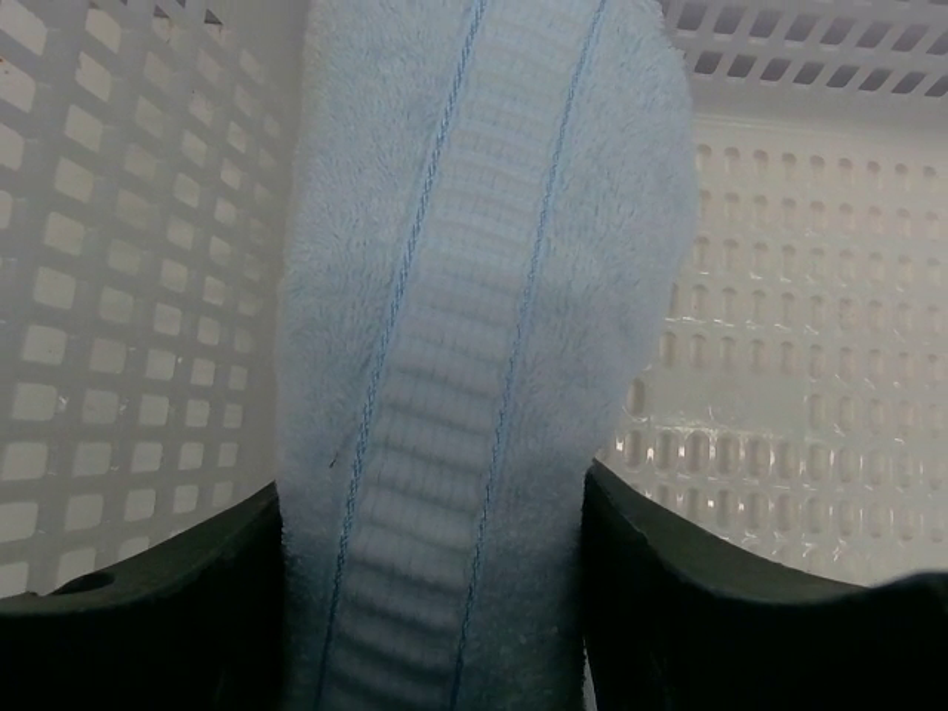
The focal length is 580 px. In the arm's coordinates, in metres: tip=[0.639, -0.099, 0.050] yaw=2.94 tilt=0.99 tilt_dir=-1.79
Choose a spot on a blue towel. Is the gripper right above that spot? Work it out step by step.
Blue towel: at (495, 193)
Spot straight below the gripper: (451, 455)
Error right in the picture ≈ 0.009 m
Error up in the picture ≈ 0.048 m
Picture right, in the arm's axes = (cos(yaw), sin(yaw)) = (cos(2.94), sin(2.94)) = (-0.980, 0.200)
Picture up, in the arm's axes = (-sin(yaw), cos(yaw)) = (-0.200, -0.980)
Move = error right * picture right + error up * picture up = 0.009 * (-0.980, 0.200) + 0.048 * (-0.200, -0.980) = (-0.018, -0.045) m
New position = tip + move = (0.639, -0.099) + (-0.018, -0.045) = (0.621, -0.144) m
Distance to move = sqrt((-0.018)^2 + (-0.045)^2) = 0.048 m
Lined up (within 0.02 m)? 0.048 >= 0.02, so no
